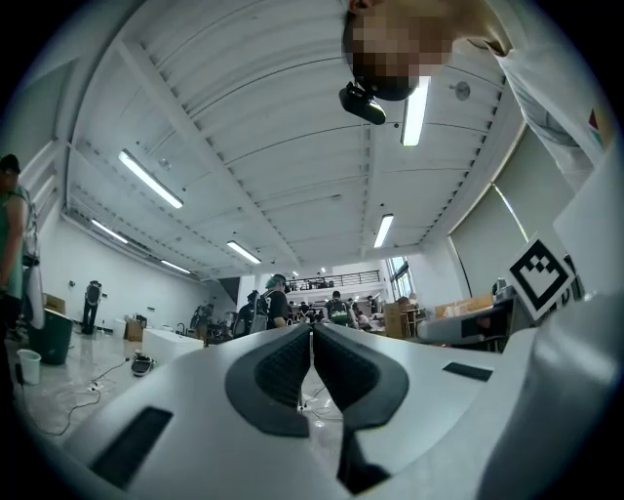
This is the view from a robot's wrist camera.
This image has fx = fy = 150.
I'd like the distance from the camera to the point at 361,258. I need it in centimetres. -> The point at 361,258 sits about 433.2cm away.
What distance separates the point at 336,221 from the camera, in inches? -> Roughly 115.9in.
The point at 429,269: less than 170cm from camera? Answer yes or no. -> no
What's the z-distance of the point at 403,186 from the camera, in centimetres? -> Approximately 207.6cm.
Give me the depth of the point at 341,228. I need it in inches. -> Maybe 124.8in.
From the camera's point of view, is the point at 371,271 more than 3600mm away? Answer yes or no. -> yes
